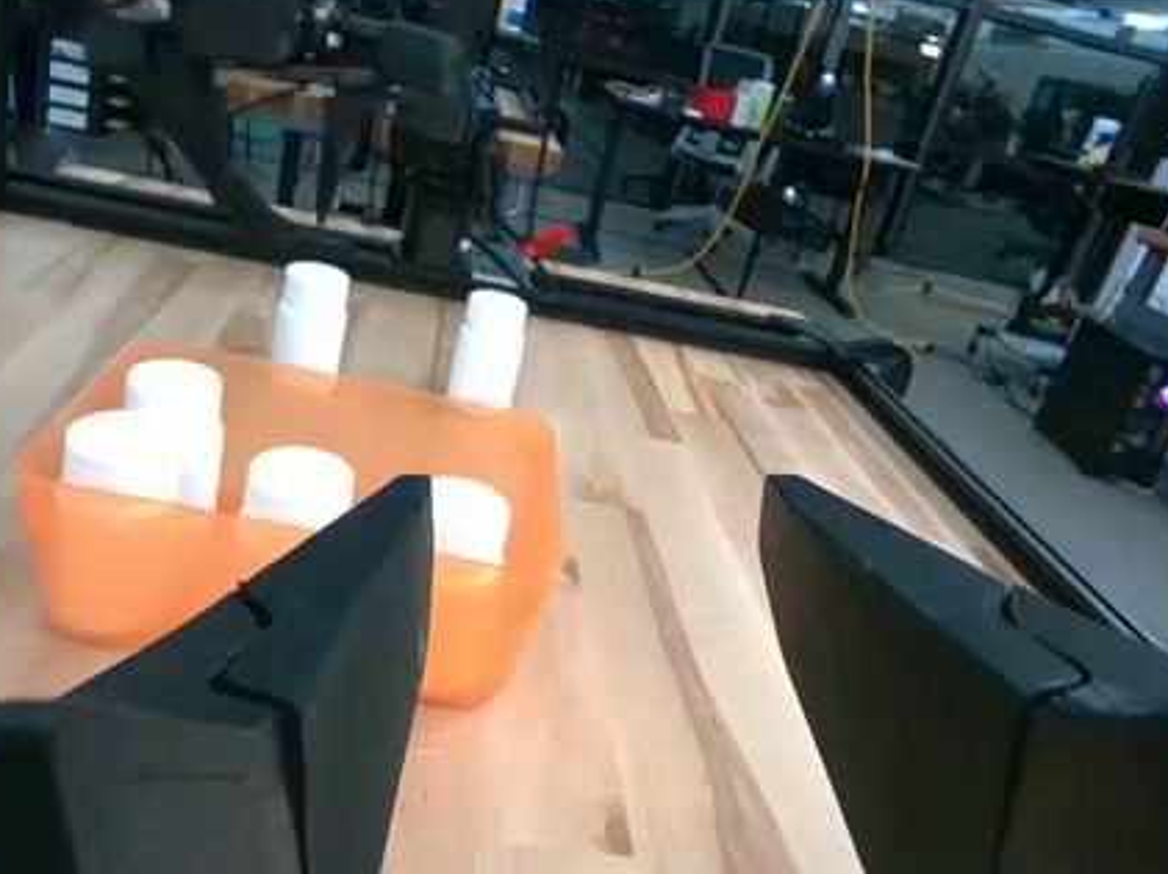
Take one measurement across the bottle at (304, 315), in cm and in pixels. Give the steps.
Actual size ≈ 3.9 cm
Edges: (276, 310), (344, 322)
Apparent size = √((344 - 276)² + (322 - 310)²) = 69 px
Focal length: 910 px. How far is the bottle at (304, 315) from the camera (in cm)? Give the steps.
Distance = focal length · actual size / apparent size = 910 · 3.9 / 69 = 51.4 cm
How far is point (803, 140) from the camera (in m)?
3.473
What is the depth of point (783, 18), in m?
3.711
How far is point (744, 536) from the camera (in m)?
0.496
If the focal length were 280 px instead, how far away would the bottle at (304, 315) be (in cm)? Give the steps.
Distance = focal length · actual size / apparent size = 280 · 3.9 / 69 = 15.8 cm
